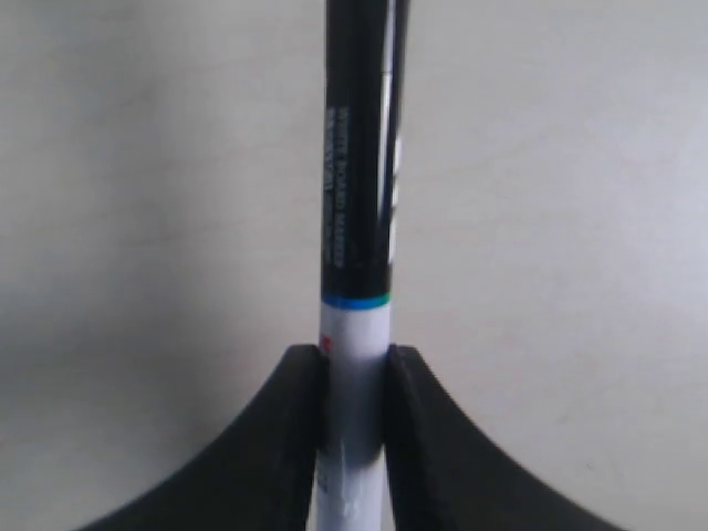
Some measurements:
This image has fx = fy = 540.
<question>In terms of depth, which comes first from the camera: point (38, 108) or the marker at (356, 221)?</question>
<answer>The marker at (356, 221).</answer>
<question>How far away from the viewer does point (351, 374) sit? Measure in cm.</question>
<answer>10.5 cm from the camera.</answer>
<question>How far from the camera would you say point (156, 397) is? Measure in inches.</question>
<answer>Roughly 5.5 in from the viewpoint.</answer>
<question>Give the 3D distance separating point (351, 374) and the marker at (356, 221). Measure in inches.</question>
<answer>The distance is about 1.2 in.</answer>
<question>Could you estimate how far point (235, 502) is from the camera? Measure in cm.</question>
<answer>That's 6.3 cm.</answer>
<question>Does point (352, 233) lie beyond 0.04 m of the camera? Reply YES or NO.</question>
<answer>YES</answer>
